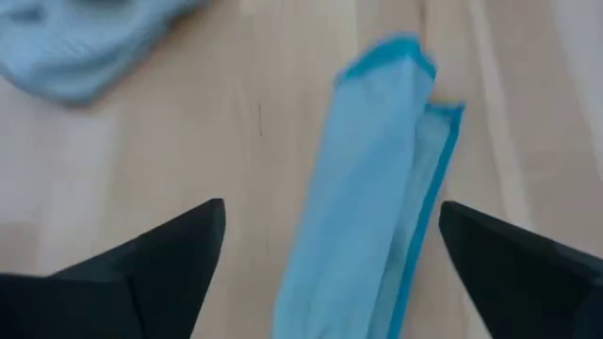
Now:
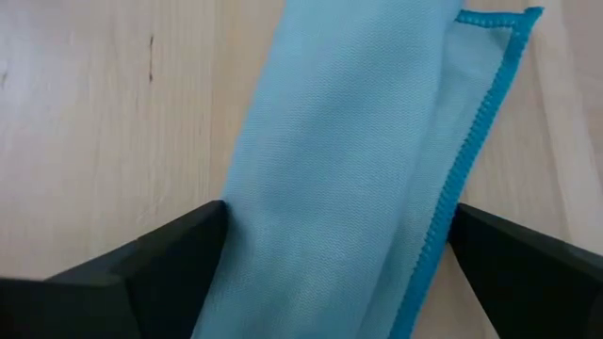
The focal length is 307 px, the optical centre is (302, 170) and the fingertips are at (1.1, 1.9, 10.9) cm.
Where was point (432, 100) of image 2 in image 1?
[410, 163]
